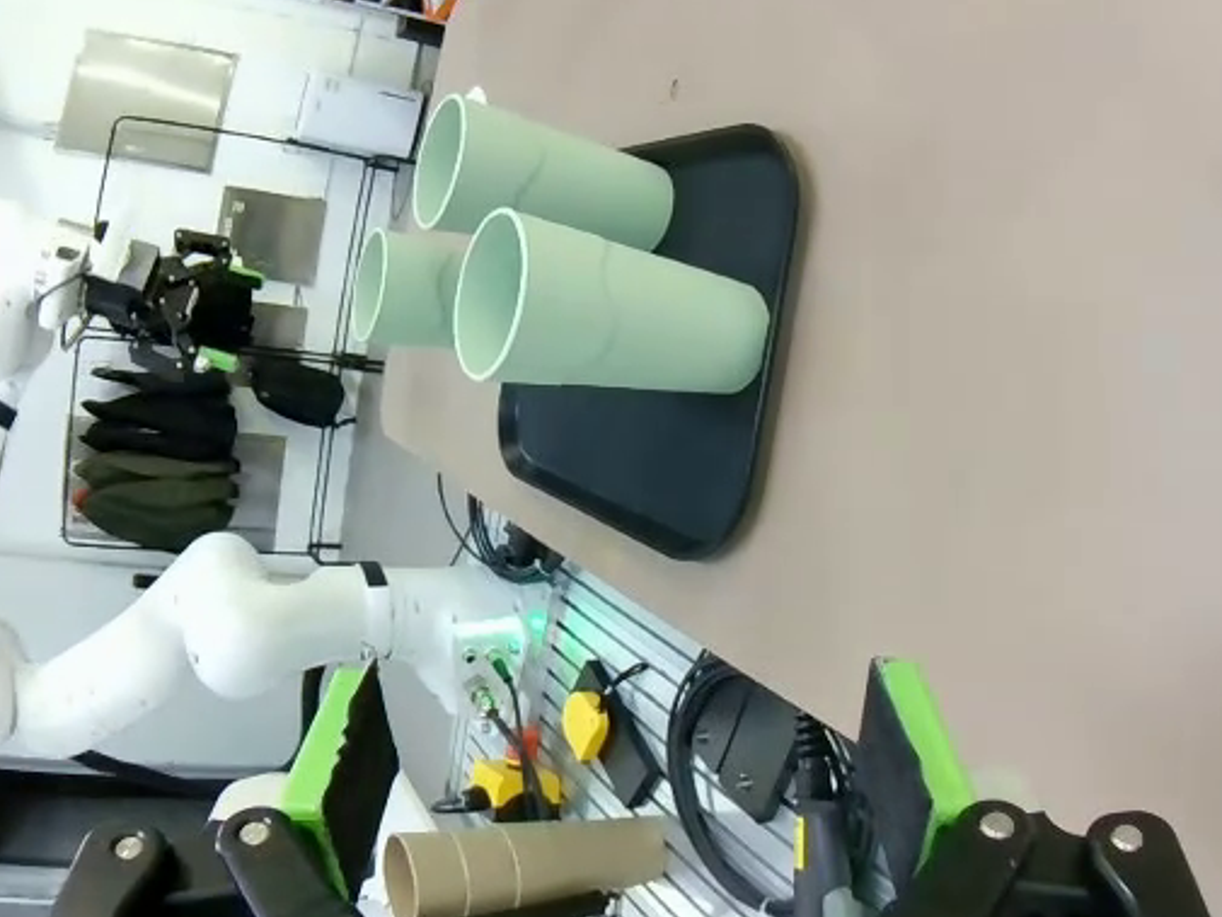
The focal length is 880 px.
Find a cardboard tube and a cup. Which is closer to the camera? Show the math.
Cardboard tube: pixel (490, 869), depth ≈ 65.9 cm
Cup: pixel (560, 308), depth ≈ 40.5 cm
Compare the depths: 40.5 < 65.9
Answer: cup
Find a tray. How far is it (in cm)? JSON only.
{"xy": [661, 465], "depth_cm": 56.5}
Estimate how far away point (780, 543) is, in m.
0.464
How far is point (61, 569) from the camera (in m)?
3.789
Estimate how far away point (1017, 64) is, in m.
0.347
